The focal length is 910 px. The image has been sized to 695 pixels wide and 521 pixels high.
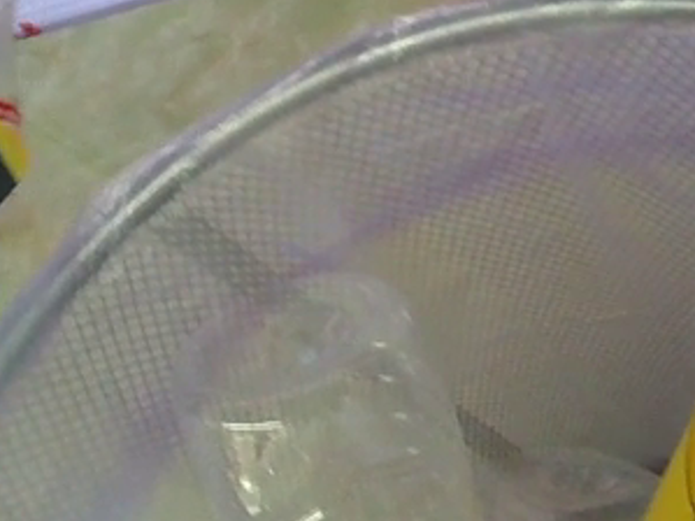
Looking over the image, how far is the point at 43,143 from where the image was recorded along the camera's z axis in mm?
799

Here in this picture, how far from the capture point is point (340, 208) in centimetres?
23.3

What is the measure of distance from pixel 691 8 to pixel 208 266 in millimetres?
132

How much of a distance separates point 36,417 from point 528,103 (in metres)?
0.134

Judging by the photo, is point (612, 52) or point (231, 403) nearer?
point (612, 52)

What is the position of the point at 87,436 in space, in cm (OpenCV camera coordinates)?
(-6.1, 4.2, 22.9)

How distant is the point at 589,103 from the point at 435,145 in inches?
1.50

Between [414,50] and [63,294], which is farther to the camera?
[63,294]

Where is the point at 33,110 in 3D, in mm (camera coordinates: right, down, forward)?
(-266, -130, 832)

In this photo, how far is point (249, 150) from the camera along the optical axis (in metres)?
0.220

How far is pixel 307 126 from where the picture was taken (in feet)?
0.703

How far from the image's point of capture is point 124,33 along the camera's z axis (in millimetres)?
810

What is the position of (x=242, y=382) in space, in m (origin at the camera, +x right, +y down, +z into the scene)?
(-0.025, 0.031, 0.234)

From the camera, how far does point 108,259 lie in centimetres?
22.3

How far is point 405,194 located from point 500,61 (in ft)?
0.156

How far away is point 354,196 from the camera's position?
23.0cm

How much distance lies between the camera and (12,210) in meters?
0.778

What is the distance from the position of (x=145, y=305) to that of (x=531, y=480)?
0.166 metres

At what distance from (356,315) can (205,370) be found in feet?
0.132

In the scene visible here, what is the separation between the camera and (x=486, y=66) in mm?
197
